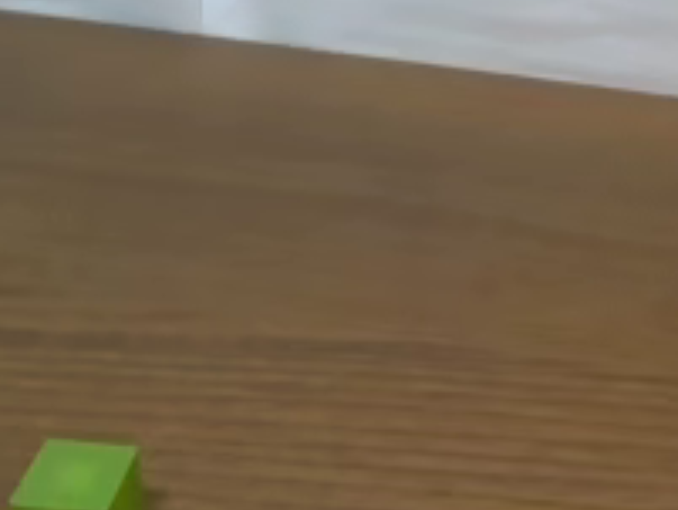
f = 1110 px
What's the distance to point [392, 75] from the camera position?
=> 62.6 centimeters
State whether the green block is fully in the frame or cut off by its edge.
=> The green block is cut off by the bottom edge of the frame.
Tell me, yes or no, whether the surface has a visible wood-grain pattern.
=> Yes, wood grain is visible on the surface.
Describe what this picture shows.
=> A brown wood-grain surface fills most of the view, with a green block partly visible at the lower left and a pale, whitish area along the top.
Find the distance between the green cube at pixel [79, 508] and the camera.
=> 31.6 centimeters
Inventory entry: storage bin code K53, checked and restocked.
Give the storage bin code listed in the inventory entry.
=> The storage bin code is K53.
